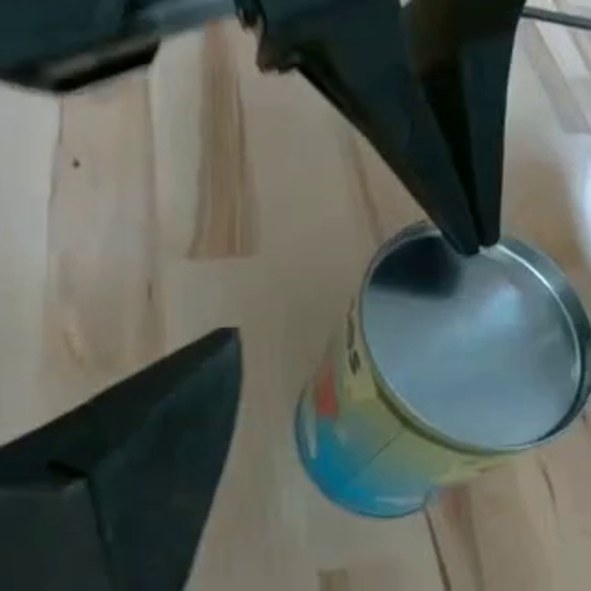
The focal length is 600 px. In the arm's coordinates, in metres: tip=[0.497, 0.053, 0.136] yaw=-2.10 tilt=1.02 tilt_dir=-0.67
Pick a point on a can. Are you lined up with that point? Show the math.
Can: pixel (451, 383)
Where the gripper would land if it went straight down: (325, 529)
Offset right in the picture: about 0.017 m
Offset up in the picture: about 0.016 m
Picture right, in the arm's axes = (cos(yaw), sin(yaw)) = (cos(-2.10), sin(-2.10)) = (-0.505, -0.863)
Picture up, in the arm's axes = (-sin(yaw), cos(yaw)) = (0.863, -0.505)
Move = offset right * picture right + offset up * picture up = 0.017 * (-0.505, -0.863) + 0.016 * (0.863, -0.505) = (0.005, -0.023) m
New position = tip + move = (0.497, 0.053) + (0.005, -0.023) = (0.502, 0.030) m
Distance to move = sqrt(0.005^2 + (-0.023)^2) = 0.024 m
Lined up (within 0.02 m)? 0.024 >= 0.02, so no
